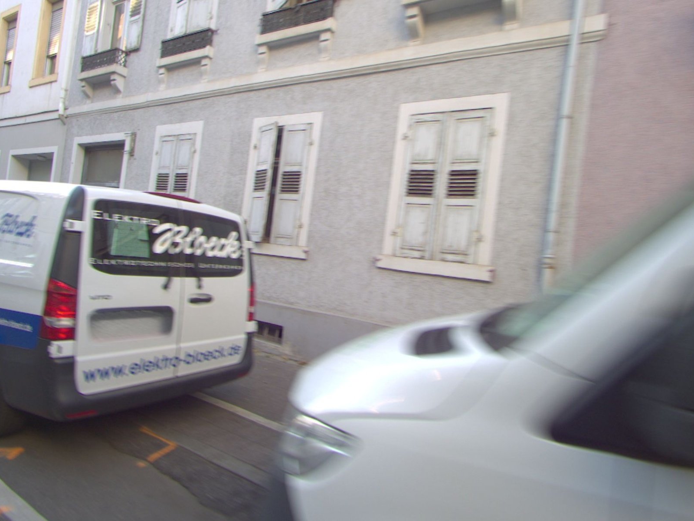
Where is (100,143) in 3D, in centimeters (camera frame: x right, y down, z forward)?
(-535, -243, 944)

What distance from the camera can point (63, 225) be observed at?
274cm

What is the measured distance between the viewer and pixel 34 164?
11858 mm

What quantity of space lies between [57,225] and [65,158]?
8.95 meters

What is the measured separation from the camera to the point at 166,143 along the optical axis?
821cm

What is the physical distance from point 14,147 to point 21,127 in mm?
537

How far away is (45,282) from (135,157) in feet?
22.0

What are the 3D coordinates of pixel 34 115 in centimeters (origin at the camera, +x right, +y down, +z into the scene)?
(-786, -349, 1102)

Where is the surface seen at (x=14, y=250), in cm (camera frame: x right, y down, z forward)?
(-232, -7, 302)

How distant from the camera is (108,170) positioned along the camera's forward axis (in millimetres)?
9679

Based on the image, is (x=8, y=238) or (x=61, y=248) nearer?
(x=61, y=248)

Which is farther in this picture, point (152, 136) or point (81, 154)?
point (81, 154)

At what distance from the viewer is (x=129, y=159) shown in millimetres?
8770

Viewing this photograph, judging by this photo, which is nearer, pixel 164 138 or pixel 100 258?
pixel 100 258

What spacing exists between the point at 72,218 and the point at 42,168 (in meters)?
11.2

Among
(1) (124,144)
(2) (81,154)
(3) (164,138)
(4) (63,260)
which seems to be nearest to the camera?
(4) (63,260)

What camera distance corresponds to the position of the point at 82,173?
1006cm

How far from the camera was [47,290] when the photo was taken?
2.69 meters

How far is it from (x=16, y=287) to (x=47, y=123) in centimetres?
998

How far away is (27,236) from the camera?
2953 millimetres

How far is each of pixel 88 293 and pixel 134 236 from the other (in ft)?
1.55

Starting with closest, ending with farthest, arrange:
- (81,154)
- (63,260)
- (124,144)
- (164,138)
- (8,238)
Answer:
1. (63,260)
2. (8,238)
3. (164,138)
4. (124,144)
5. (81,154)

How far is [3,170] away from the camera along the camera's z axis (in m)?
11.8
